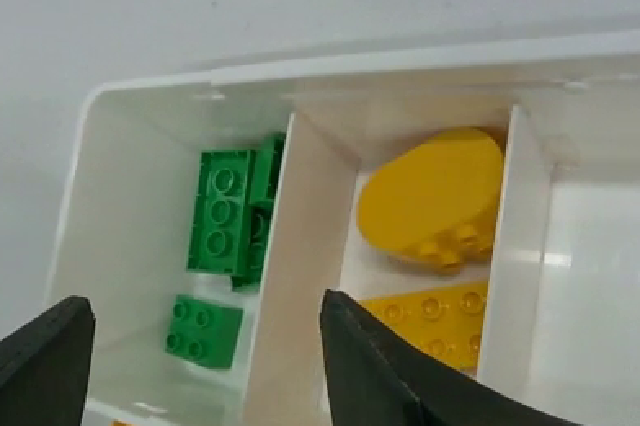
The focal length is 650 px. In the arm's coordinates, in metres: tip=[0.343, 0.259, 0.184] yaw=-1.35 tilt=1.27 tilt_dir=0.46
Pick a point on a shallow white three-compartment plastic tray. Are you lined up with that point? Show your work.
Shallow white three-compartment plastic tray: pixel (614, 328)
Where the gripper would land, going straight down: (445, 363)
Error right in the image ≈ 0.064 m
Error up in the image ≈ 0.007 m
Image right, in the arm's axes = (cos(yaw), sin(yaw)) = (cos(-1.35), sin(-1.35)) = (0.219, -0.976)
Image up, in the arm's axes = (-sin(yaw), cos(yaw)) = (0.976, 0.219)
Move = error right × image right + error up × image up = 0.064 × (0.219, -0.976) + 0.007 × (0.976, 0.219) = (0.021, -0.061) m
Target = tip + move = (0.343, 0.259) + (0.021, -0.061) = (0.364, 0.198) m
Distance to move = √(0.021² + (-0.061)²) = 0.065 m
Lined up (within 0.02 m)? 0.065 ≥ 0.02, so no
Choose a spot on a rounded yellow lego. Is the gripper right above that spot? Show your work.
Rounded yellow lego: pixel (426, 209)
Where the gripper would land, going straight down: (445, 363)
Error right in the image ≈ 0.013 m (measured in the arm's xy plane; from this camera angle, the point appears left of the landing spot)
Error up in the image ≈ 0.054 m
Image right, in the arm's axes = (cos(yaw), sin(yaw)) = (cos(-1.35), sin(-1.35)) = (0.219, -0.976)
Image up, in the arm's axes = (-sin(yaw), cos(yaw)) = (0.976, 0.219)
Move = error right × image right + error up × image up = 0.013 × (0.219, -0.976) + 0.054 × (0.976, 0.219) = (0.056, -0.001) m
Target = tip + move = (0.343, 0.259) + (0.056, -0.001) = (0.399, 0.258) m
Distance to move = √(0.056² + (-0.001)²) = 0.056 m
Lined up (within 0.02 m)? 0.056 ≥ 0.02, so no
